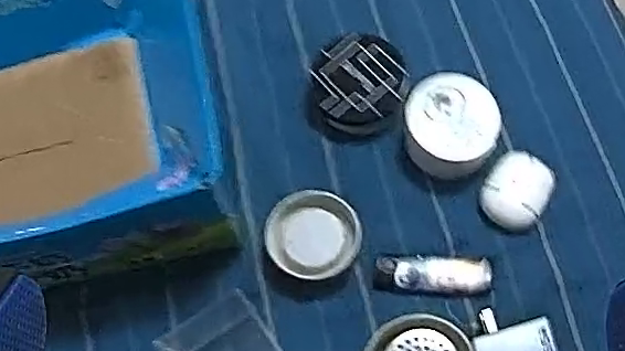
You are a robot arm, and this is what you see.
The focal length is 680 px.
1. Of the two sideways gaps around the white round tin located at (448, 120), is the gap to the left border the larger one?
Yes.
2. A hand reaching in from which edge of the photo is more likely to knock the white round tin located at (448, 120), left or right?
Right.
